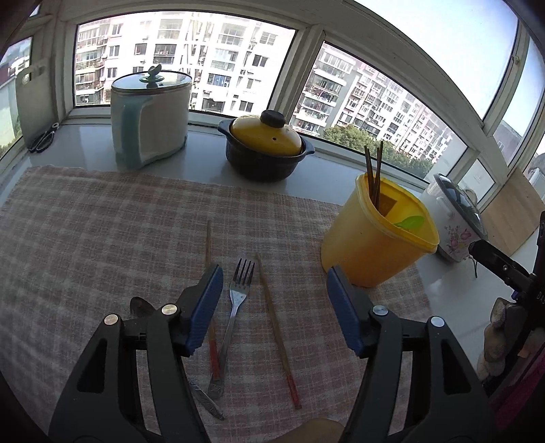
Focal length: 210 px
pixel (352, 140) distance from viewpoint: 61.9 centimetres.
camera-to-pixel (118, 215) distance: 25.4 centimetres.
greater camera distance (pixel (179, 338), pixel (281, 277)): Pixel (281, 277).
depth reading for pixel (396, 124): 57.1 centimetres.
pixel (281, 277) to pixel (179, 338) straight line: 23.1 centimetres.
